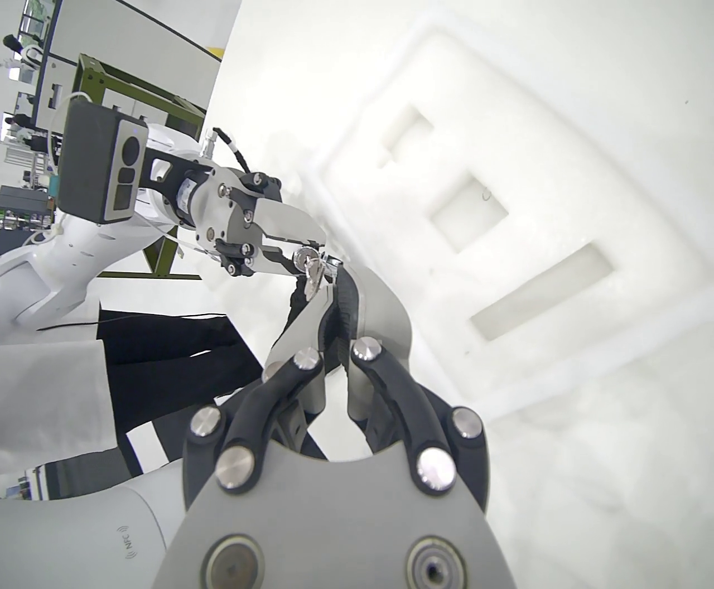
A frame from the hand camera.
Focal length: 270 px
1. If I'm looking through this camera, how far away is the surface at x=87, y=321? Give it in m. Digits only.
0.557
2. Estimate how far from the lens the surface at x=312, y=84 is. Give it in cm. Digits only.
33.8
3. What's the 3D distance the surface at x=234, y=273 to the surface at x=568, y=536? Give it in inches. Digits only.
14.1
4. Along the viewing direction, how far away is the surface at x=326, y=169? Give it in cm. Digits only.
29.1
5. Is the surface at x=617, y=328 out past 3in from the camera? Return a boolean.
True
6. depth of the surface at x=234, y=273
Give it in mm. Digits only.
226
